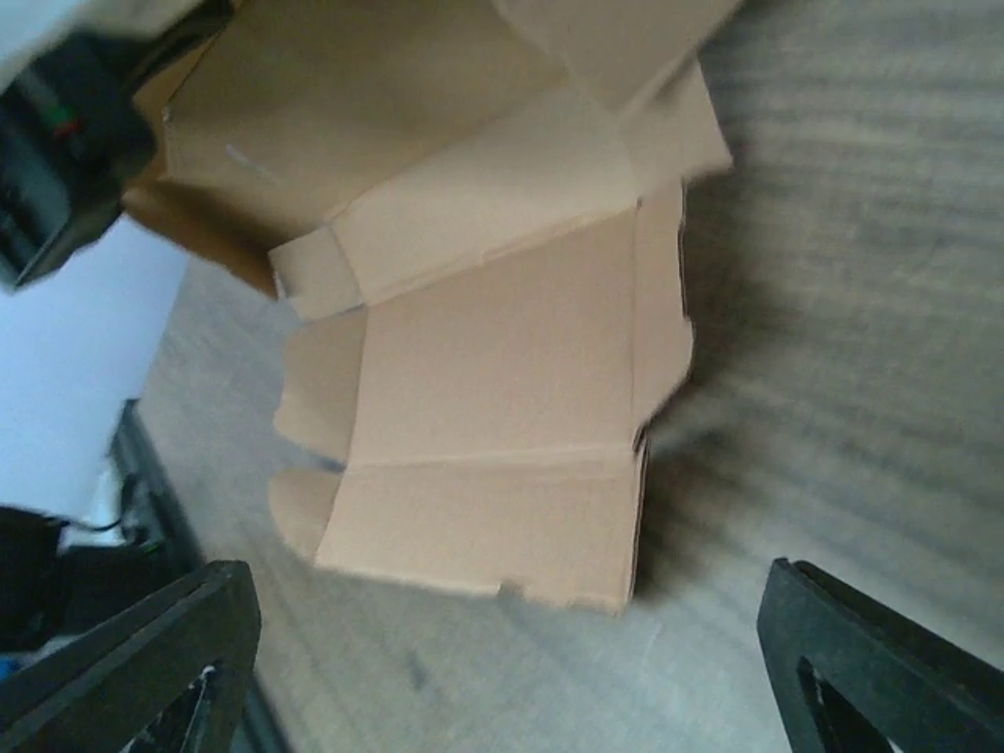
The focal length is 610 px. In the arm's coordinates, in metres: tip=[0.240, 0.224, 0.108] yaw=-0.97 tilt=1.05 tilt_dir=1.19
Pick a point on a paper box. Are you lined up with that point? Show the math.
Paper box: pixel (458, 173)
Where the gripper would land, going straight down: (768, 604)
Gap right in the image ≈ -0.103 m
Gap up in the image ≈ 0.184 m
Image right, in the arm's axes = (cos(yaw), sin(yaw)) = (cos(-0.97), sin(-0.97)) = (0.565, -0.825)
Image up, in the arm's axes = (-sin(yaw), cos(yaw)) = (0.825, 0.565)
Move = gap right × image right + gap up × image up = -0.103 × (0.565, -0.825) + 0.184 × (0.825, 0.565) = (0.094, 0.189) m
Target = tip + move = (0.240, 0.224) + (0.094, 0.189) = (0.334, 0.413) m
Distance to move = √(0.094² + 0.189²) = 0.211 m
Lined up (within 0.02 m)? 0.211 ≥ 0.02, so no
